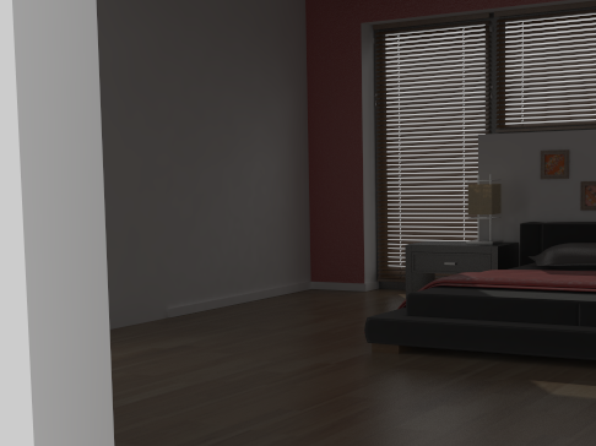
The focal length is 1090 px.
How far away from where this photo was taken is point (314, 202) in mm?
8912

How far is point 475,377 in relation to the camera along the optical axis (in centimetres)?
506

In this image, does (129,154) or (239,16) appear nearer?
(129,154)

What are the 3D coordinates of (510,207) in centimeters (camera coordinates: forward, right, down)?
(794, 153, -10)

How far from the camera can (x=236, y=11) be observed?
8.04 metres

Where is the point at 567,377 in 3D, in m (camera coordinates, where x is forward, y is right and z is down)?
(5.02, 1.23, 0.71)

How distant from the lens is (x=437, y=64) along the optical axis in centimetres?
849

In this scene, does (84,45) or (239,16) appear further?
(239,16)

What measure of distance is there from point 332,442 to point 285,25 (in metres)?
5.26

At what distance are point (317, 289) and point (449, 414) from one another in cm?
461

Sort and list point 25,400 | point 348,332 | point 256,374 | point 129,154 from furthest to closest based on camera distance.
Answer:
point 129,154, point 348,332, point 256,374, point 25,400

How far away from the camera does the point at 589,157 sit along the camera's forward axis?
301 inches

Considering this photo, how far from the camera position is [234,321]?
7.10m

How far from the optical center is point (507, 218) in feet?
26.1

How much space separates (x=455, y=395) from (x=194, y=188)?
3392 millimetres

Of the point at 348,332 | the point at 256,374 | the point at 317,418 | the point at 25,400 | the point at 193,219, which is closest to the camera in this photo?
the point at 25,400

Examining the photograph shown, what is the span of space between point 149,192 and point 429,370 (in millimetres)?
2677

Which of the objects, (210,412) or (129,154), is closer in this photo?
(210,412)

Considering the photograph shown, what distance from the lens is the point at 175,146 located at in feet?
24.4

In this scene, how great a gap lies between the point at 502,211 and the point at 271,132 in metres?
1.85

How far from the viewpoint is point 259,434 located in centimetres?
403

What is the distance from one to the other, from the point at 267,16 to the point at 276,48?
25 centimetres

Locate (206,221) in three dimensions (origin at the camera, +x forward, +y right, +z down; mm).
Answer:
(7735, -651, -12)
